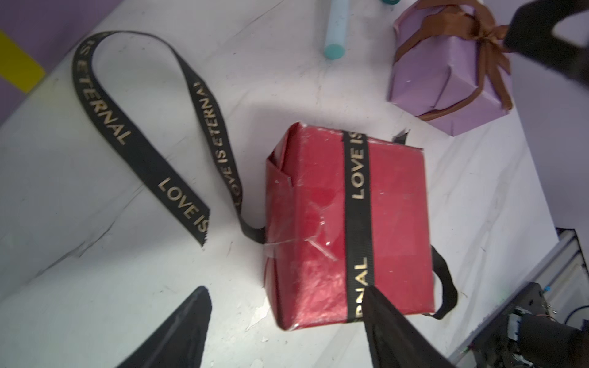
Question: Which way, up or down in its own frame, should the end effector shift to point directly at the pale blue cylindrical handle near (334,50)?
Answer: Up

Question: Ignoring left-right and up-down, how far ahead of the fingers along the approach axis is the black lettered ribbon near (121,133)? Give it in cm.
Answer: 11.0 cm

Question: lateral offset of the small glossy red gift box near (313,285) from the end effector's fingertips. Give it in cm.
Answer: 1.6 cm right

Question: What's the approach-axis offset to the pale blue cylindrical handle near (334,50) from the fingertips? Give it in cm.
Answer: 23.1 cm

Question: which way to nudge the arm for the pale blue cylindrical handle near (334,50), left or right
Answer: Right

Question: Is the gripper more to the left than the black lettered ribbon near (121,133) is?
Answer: Nope

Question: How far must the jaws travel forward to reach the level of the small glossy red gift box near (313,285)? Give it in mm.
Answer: 32 mm

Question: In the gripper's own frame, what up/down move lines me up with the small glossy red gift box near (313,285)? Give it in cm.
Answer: 3.3 cm down

